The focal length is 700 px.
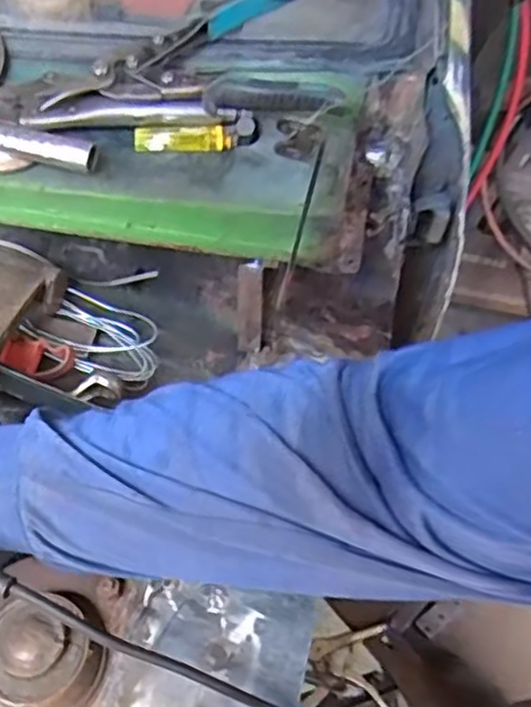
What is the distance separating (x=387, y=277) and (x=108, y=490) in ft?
1.416

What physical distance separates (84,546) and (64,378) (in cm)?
19.6

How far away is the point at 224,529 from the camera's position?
1.081ft

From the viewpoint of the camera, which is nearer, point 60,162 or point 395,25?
point 60,162

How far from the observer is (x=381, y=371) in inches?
13.31

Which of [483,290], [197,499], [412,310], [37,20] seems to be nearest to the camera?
[197,499]

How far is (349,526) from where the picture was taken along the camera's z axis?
309 mm

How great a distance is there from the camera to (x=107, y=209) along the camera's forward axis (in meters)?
0.532

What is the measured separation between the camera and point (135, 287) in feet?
2.045

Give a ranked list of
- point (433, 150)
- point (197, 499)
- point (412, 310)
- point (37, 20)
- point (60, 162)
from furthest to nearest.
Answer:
point (412, 310) > point (433, 150) > point (37, 20) > point (60, 162) > point (197, 499)

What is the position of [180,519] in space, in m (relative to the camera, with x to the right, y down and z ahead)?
(-0.042, 0.081, 0.335)

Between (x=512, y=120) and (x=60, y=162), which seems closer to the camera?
(x=60, y=162)

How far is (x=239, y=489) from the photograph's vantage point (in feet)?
1.082

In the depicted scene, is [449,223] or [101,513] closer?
[101,513]

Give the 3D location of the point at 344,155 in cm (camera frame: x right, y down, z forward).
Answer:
(6.1, -16.2, 60.0)

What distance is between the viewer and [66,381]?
1.761 ft

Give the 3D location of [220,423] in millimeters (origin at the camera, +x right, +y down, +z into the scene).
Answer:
(-23, 34, 338)

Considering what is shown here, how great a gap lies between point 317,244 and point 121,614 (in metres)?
0.307

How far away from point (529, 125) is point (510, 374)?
1.305 m

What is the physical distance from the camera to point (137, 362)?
0.572 m

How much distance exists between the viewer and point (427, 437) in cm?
29.2

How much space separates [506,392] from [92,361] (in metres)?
0.367

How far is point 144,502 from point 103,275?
13.00 inches
